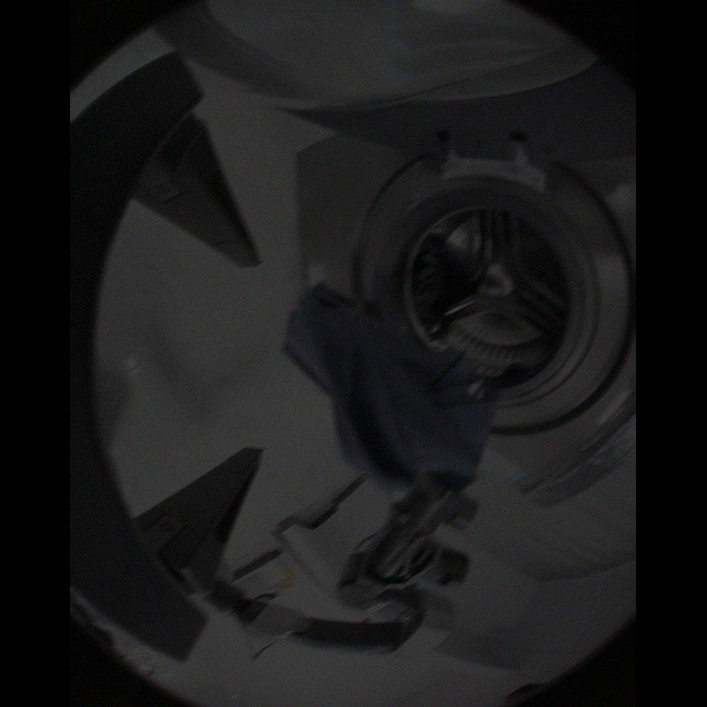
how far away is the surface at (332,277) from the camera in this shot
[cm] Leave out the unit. 43.8
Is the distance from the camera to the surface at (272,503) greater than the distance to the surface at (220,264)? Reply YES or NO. YES
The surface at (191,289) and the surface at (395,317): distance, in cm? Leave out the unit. 47.2
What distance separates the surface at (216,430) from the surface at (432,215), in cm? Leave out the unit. 84.1
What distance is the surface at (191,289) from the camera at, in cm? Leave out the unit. 35.2
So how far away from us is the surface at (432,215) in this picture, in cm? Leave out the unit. 25.1
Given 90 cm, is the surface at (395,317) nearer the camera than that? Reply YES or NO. YES
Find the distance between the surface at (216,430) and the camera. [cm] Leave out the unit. 55.5
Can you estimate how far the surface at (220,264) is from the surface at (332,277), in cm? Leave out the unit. 27.8
